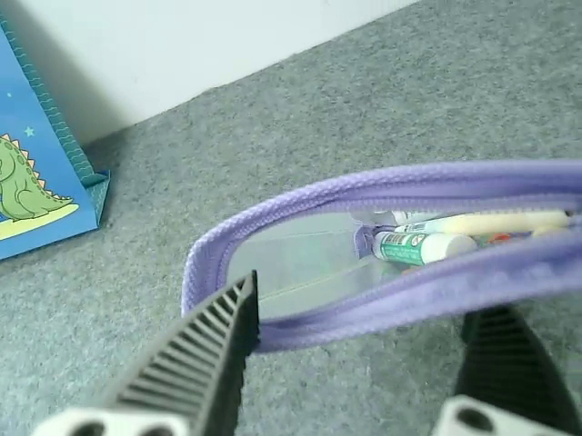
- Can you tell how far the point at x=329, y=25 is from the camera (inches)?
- 17.8in
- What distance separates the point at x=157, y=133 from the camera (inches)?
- 18.8in
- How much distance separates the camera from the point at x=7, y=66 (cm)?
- 36.5cm
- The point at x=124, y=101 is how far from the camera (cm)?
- 47.9cm
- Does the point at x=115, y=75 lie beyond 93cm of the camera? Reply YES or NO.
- NO
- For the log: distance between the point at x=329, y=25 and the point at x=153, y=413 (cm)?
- 45.7cm
